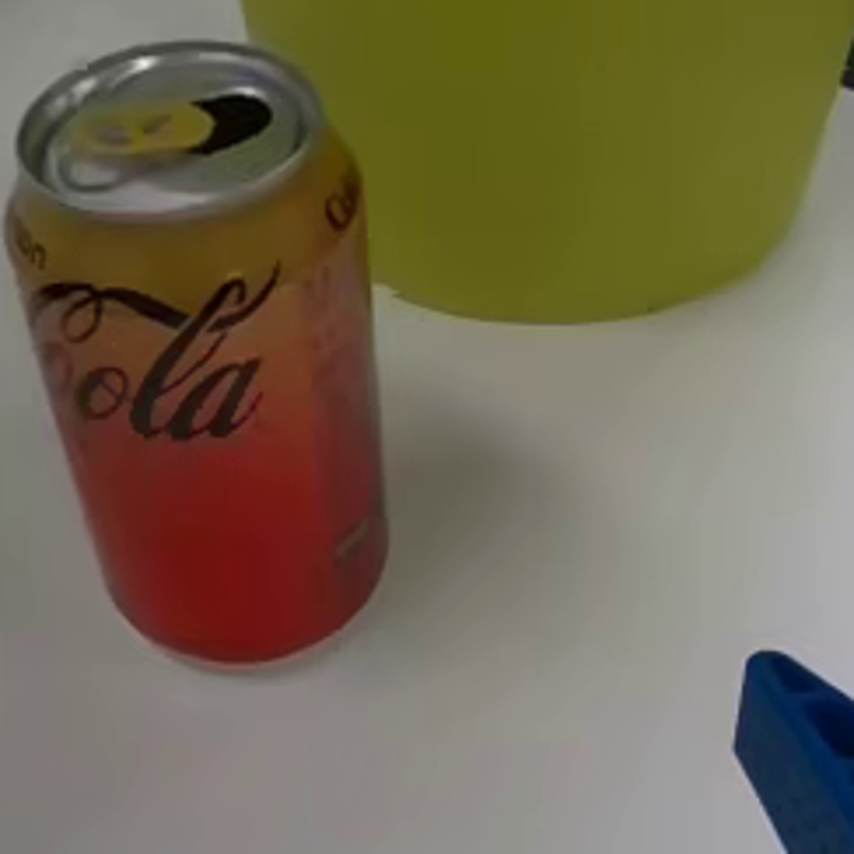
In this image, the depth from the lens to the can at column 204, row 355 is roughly 24 cm.
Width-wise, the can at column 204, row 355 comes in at 6 cm.
